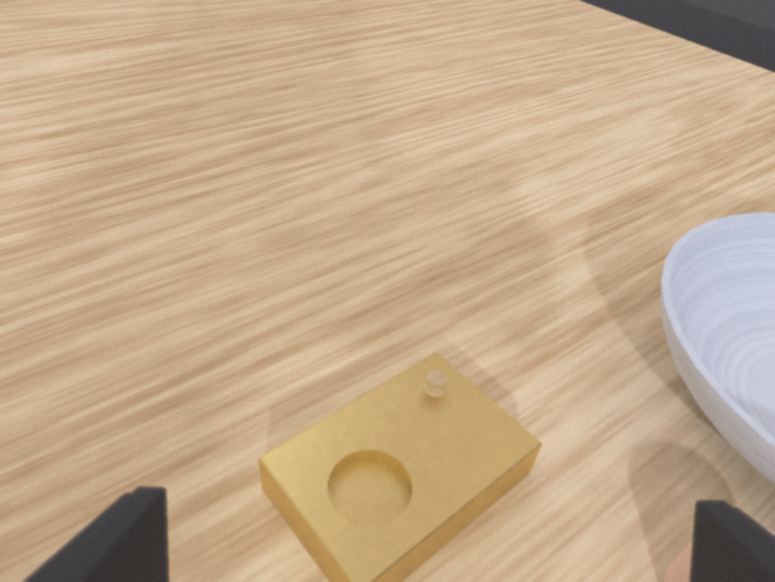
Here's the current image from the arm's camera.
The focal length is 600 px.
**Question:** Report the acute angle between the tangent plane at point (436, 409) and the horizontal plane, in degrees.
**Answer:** 0

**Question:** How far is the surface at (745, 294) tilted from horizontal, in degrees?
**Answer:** 38

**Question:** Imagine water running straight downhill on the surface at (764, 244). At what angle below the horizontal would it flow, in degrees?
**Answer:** 60

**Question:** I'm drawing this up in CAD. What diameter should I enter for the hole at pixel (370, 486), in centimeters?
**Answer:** 3

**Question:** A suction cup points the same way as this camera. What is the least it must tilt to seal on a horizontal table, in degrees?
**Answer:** 49

